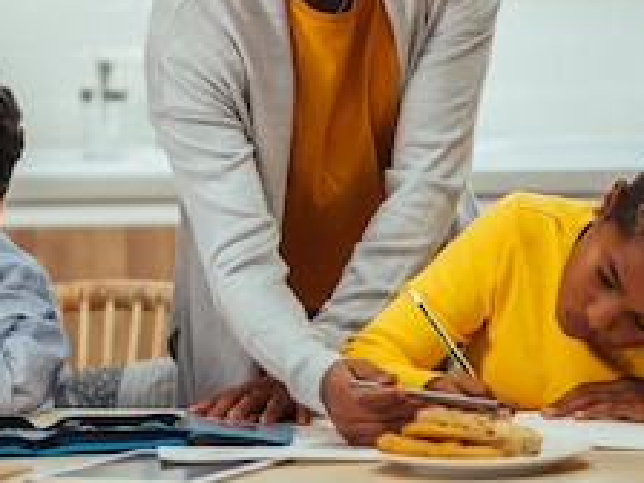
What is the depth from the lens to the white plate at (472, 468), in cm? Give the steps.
Opposite edges: (381, 466), (591, 450)
True size across the line of sight ≈ 20.3 cm
Apparent size = sqrt((591 - 381)^2 + (466 - 450)^2) = 211 px
Focal length ≈ 2680 px
Distance = focal length * true size / apparent size = 2680 * 20.3 / 211 = 257.8 cm
